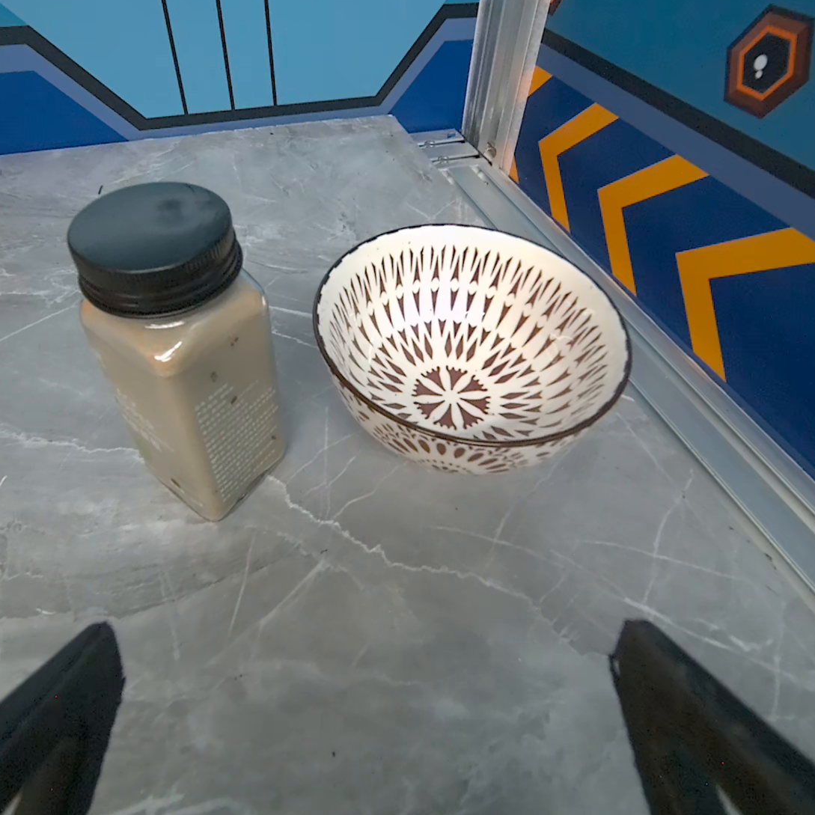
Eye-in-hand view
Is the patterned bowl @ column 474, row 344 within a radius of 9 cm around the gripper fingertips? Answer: no
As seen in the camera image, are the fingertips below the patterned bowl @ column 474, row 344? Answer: yes
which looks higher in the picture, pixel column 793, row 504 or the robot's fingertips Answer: pixel column 793, row 504
